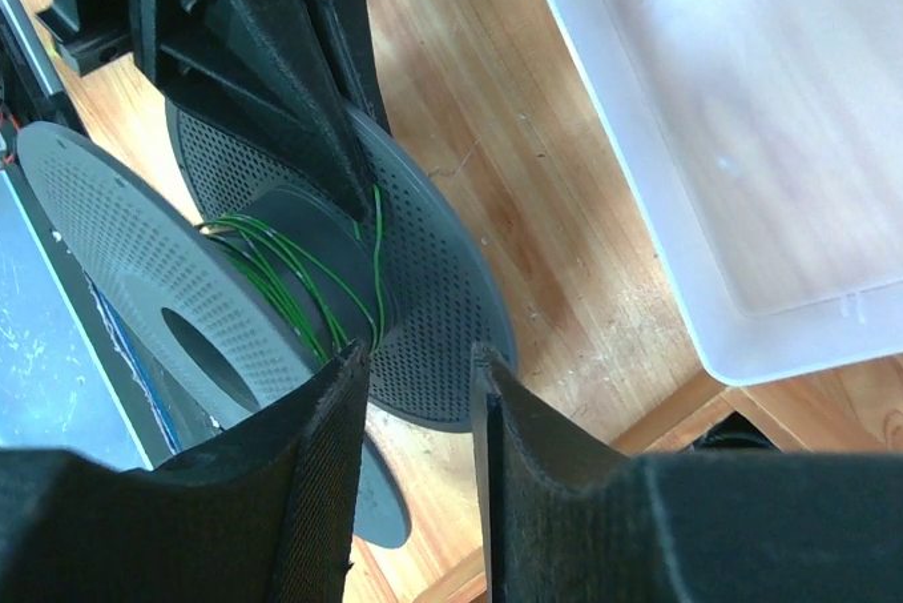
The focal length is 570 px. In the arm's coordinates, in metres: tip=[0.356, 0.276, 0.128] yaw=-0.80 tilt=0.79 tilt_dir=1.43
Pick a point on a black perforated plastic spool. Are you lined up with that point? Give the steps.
Black perforated plastic spool: at (435, 269)
Going straight down, the gripper lands at: (495, 311)
Gap right in the image ≈ -0.022 m
Gap up in the image ≈ 0.012 m
Image right, in the arm's axes = (cos(yaw), sin(yaw)) = (cos(-0.80), sin(-0.80)) = (0.697, -0.717)
Image up, in the arm's axes = (-sin(yaw), cos(yaw)) = (0.717, 0.697)
Move = gap right * image right + gap up * image up = -0.022 * (0.697, -0.717) + 0.012 * (0.717, 0.697) = (-0.007, 0.024) m
New position = tip + move = (0.356, 0.276) + (-0.007, 0.024) = (0.349, 0.300) m
Length of the move = sqrt((-0.007)^2 + 0.024^2) = 0.025 m
Lined up (within 0.02 m)? 0.025 >= 0.02, so no
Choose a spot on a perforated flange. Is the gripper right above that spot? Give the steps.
Perforated flange: at (193, 309)
Going straight down, the gripper lands at: (495, 311)
Gap right in the image ≈ -0.070 m
Gap up in the image ≈ 0.005 m
Image right, in the arm's axes = (cos(yaw), sin(yaw)) = (cos(-0.80), sin(-0.80)) = (0.697, -0.717)
Image up, in the arm's axes = (-sin(yaw), cos(yaw)) = (0.717, 0.697)
Move = gap right * image right + gap up * image up = -0.070 * (0.697, -0.717) + 0.005 * (0.717, 0.697) = (-0.045, 0.054) m
New position = tip + move = (0.356, 0.276) + (-0.045, 0.054) = (0.311, 0.330) m
Length of the move = sqrt((-0.045)^2 + 0.054^2) = 0.070 m
Lined up (within 0.02 m)? 0.070 >= 0.02, so no
